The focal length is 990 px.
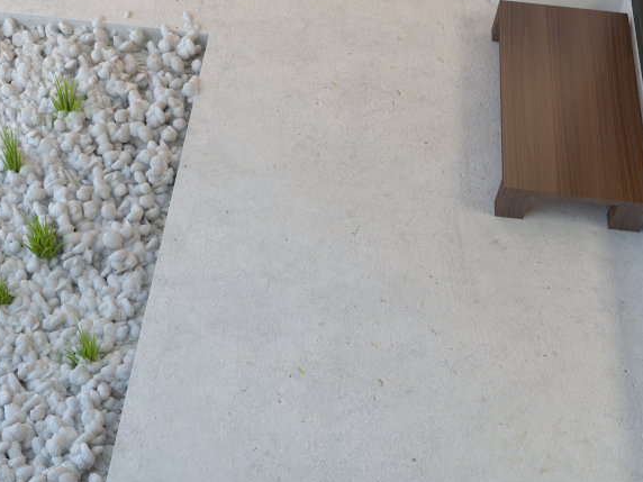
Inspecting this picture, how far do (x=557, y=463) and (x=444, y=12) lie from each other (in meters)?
1.44

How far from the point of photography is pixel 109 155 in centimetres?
246

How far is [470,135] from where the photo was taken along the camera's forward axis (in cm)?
262

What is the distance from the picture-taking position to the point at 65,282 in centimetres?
225

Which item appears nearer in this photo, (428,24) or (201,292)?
(201,292)

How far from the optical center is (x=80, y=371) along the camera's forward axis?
6.83 feet

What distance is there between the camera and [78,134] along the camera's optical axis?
2499 mm

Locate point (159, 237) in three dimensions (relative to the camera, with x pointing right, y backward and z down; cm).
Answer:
(-39, -239, -1)

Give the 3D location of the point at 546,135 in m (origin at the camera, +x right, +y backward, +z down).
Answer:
(0.55, -2.49, -0.25)

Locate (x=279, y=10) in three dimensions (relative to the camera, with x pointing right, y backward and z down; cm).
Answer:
(-12, -289, -65)

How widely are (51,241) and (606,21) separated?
1596mm

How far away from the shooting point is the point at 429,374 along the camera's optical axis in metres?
2.14

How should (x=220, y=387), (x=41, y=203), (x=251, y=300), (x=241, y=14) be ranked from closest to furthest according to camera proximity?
(x=220, y=387) → (x=251, y=300) → (x=41, y=203) → (x=241, y=14)

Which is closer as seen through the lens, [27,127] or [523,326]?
[523,326]

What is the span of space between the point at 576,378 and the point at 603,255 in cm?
37

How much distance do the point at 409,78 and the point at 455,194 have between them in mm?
427

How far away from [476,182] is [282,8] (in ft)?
2.65

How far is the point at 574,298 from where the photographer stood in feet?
7.56

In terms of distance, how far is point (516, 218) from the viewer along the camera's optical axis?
245 centimetres

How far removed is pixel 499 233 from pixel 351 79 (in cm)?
62

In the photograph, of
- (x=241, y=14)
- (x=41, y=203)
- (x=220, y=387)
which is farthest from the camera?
(x=241, y=14)

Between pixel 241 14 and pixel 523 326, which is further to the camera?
pixel 241 14

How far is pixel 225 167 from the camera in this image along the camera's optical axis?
2482mm
